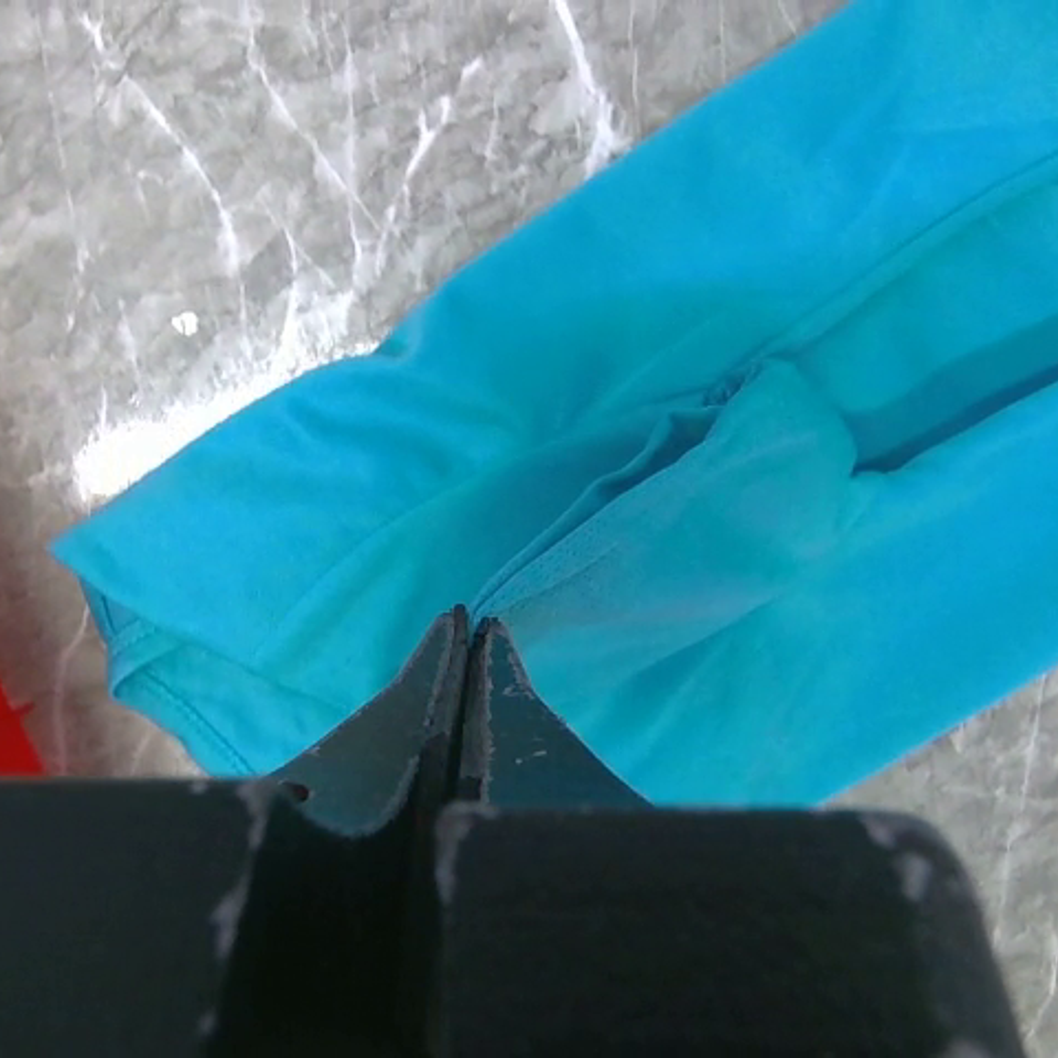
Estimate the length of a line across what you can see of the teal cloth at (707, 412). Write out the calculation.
Physical size ≈ 22.1 cm
Endpoints: (568, 199), (922, 739)
Size in the image = √((922 - 568)² + (739 - 199)²) = 646 px
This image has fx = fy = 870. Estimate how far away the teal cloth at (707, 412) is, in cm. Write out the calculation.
Distance from the camera = focal length × physical size / size in the image = 870 × 22.1 / 646 = 29.8 cm
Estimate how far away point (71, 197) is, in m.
0.263
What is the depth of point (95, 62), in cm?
25.7
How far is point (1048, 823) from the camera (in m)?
0.324
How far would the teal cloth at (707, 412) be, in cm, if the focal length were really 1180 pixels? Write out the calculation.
Distance from the camera = focal length × physical size / size in the image = 1180 × 22.1 / 646 = 40.4 cm
